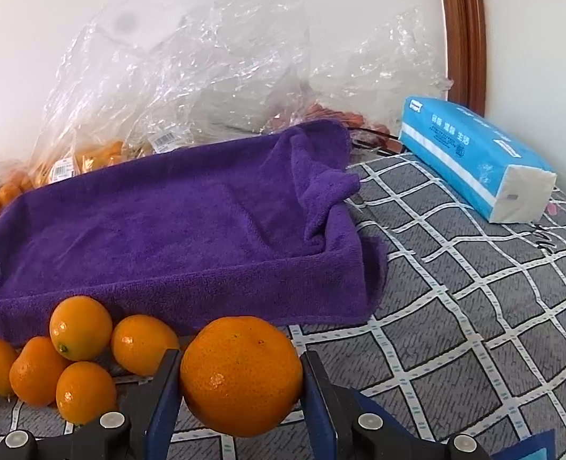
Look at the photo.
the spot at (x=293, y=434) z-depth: 11.9 centimeters
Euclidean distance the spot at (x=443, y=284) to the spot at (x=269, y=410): 12.9 centimeters
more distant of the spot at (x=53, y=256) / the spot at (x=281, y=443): the spot at (x=53, y=256)
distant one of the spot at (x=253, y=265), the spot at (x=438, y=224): the spot at (x=438, y=224)
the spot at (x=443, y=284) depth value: 17.0 centimeters
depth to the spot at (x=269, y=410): 8.7 centimeters
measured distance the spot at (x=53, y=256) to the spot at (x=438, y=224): 31.7 centimeters
